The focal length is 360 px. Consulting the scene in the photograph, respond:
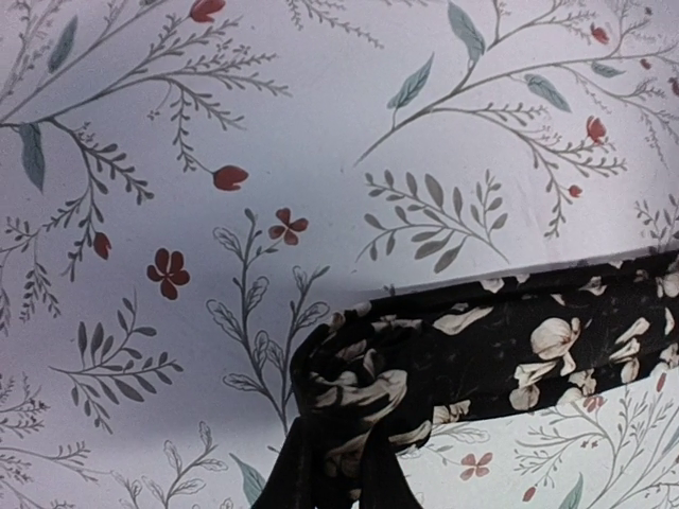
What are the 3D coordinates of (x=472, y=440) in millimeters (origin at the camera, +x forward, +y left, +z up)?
(116, -51, -72)

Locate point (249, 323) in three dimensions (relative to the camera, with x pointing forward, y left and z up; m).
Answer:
(0.117, 0.029, -0.025)

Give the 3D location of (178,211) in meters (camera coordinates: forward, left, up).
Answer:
(0.117, 0.055, 0.013)

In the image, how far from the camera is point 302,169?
11.7cm

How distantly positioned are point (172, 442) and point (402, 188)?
128 mm

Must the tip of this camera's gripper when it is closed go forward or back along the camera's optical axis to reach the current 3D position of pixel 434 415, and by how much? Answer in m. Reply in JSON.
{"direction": "forward", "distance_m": 0.018}

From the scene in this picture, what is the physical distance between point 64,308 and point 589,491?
0.249 metres

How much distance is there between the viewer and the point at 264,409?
0.383 ft

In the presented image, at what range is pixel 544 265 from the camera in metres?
0.116

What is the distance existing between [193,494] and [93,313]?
3.29 inches

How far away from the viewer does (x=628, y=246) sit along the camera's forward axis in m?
0.116

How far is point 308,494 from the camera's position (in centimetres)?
5.8

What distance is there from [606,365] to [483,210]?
0.080 meters

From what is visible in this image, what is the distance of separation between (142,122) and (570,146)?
16.4 cm

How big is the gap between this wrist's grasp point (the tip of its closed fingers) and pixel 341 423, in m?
0.022

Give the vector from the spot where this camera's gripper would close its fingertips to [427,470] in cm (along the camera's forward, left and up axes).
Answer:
(2.3, -3.4, -3.2)

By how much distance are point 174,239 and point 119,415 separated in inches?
3.02

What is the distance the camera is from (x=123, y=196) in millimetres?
117

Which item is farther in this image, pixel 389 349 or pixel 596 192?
pixel 596 192

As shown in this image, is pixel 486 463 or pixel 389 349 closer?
pixel 389 349

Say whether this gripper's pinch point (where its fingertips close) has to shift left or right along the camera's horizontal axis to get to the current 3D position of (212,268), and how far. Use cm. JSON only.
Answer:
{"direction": "left", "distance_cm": 4.2}

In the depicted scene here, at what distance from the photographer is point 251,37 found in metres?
0.117

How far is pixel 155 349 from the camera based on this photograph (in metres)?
0.117

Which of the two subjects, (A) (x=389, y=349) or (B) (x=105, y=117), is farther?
(B) (x=105, y=117)

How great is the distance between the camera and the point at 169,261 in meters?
0.117
